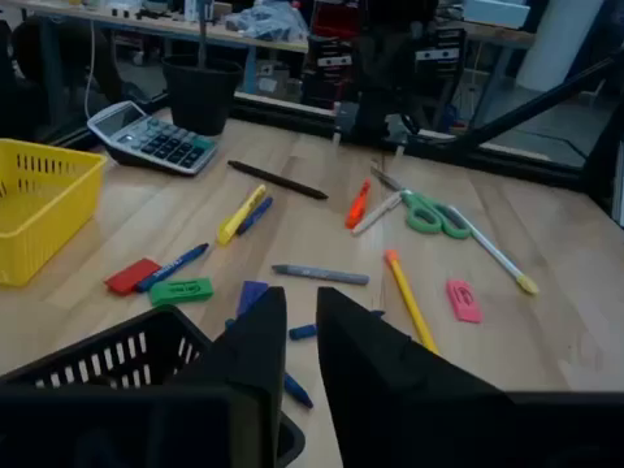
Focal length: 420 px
is the black bin near x=131, y=358 left of the jaws
Yes or no?
Answer: yes
up or down in the picture so the gripper points at the black bin near x=131, y=358
Answer: down
Would a 0.3 m advance of the TCP along its approach vector fall short of the black bin near x=131, y=358? Yes or no?
Answer: no
